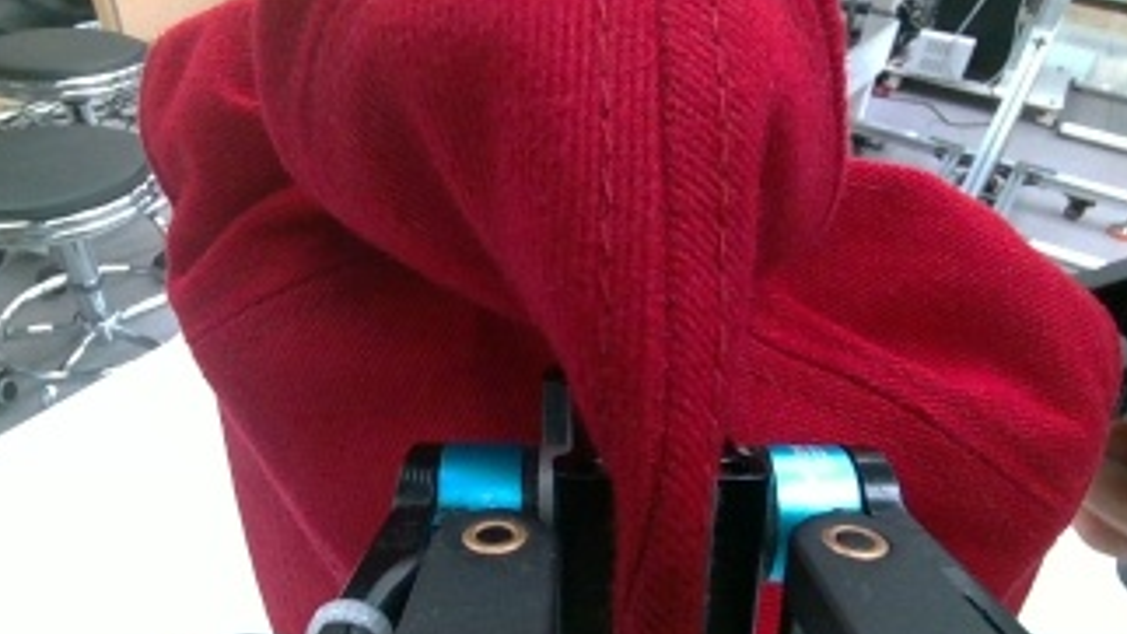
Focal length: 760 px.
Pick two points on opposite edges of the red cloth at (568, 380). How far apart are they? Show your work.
Actual size ≈ 13.8 cm
Edges: (211, 380), (1114, 380)
Size in the image = 1114 - 211 = 903 px
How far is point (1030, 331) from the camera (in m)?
0.11
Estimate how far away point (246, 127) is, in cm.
11.9
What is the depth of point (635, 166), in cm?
7.5
